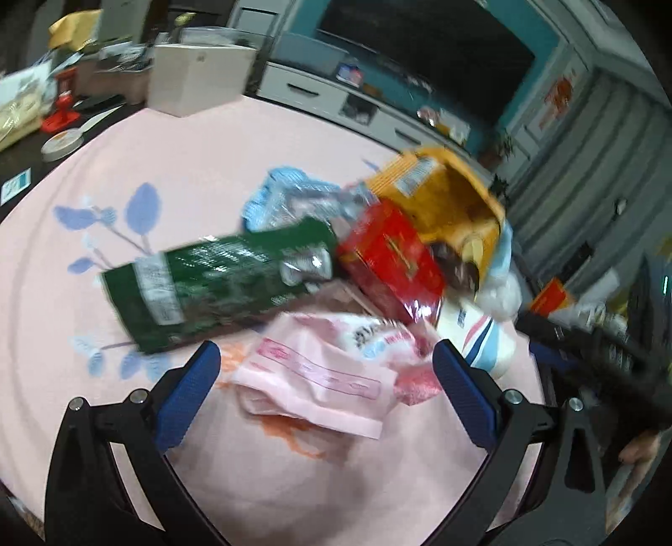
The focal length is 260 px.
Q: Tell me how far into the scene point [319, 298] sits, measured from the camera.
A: 17.7 centimeters
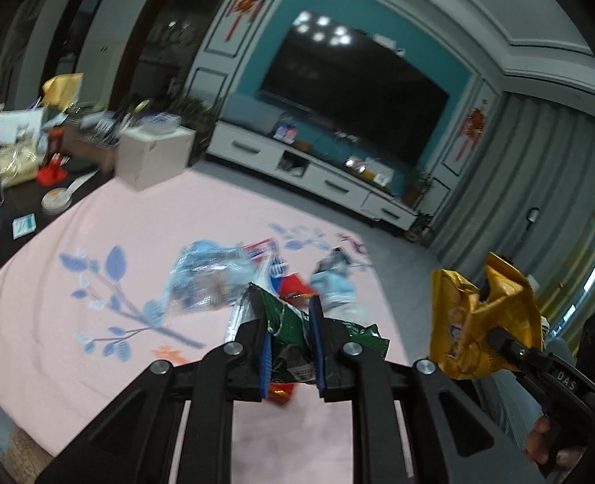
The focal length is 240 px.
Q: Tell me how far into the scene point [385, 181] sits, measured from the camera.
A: 218.6 centimeters
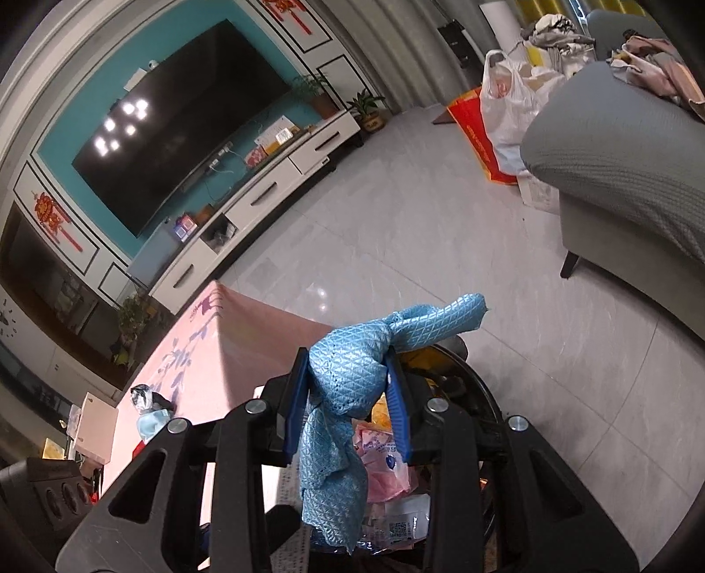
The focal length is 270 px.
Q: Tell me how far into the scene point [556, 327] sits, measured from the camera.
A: 46.5 centimeters
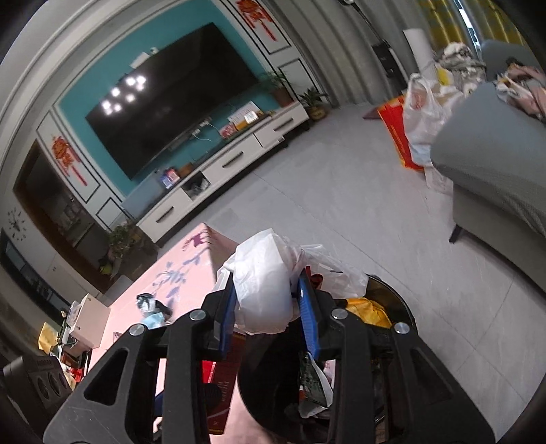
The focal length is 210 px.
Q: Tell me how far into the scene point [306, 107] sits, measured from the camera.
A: 206.9 centimeters
